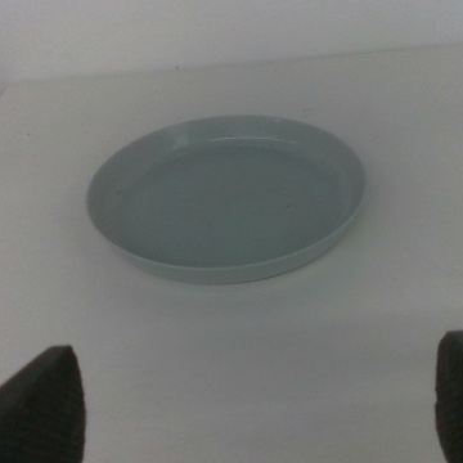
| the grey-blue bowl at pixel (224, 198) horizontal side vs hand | left |
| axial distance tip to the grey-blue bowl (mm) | 287 |
